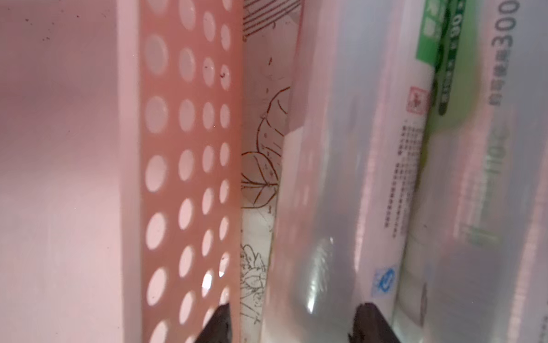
Query: Straight-line distance, the basket at 169,142 to the spot at pixel 128,35? I need it in cm.
Result: roughly 3.0 cm
Query: depth from camera for the basket at 169,142
I need it in cm.
Result: roughly 9.6 cm
Query: Depth reading at the spot at pixel 149,324? I need it in cm.
Result: roughly 9.4 cm
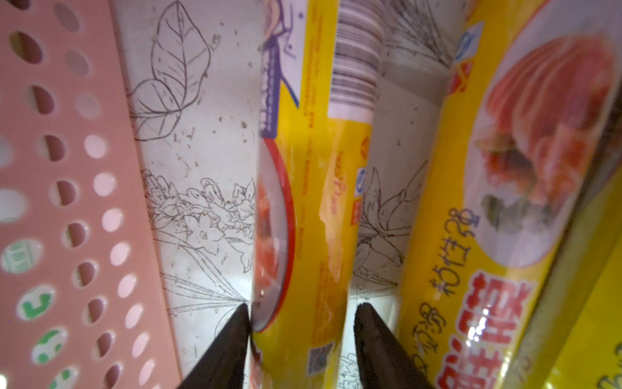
Query: Straight-line distance, the basket at 117,123 to the spot at pixel 333,259? I need it in cm.
Result: roughly 10.9 cm
Query: depth from camera for the yellow roll at 301,200
I need it in cm.
Result: roughly 6.8 cm
Query: Depth reading at the spot at pixel 520,315? I need it in cm.
Result: roughly 7.1 cm
